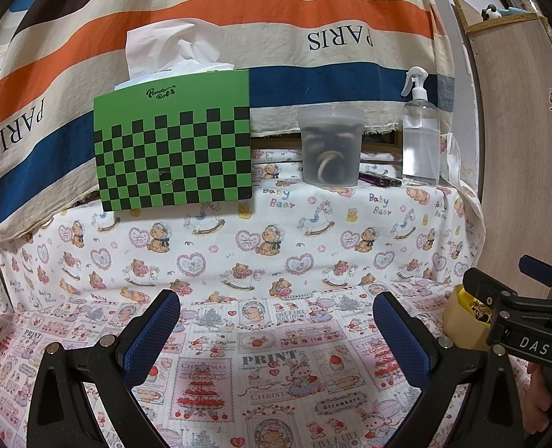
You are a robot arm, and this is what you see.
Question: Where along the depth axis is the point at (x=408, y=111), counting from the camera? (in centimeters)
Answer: ~29.2cm

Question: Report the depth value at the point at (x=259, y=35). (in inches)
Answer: ~9.9in

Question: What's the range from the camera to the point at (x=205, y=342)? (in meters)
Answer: ~0.211m

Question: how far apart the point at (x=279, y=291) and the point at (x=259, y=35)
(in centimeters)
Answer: ~37.0cm

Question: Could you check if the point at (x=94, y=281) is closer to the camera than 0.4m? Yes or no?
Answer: Yes

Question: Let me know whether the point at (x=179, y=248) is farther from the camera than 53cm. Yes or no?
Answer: No

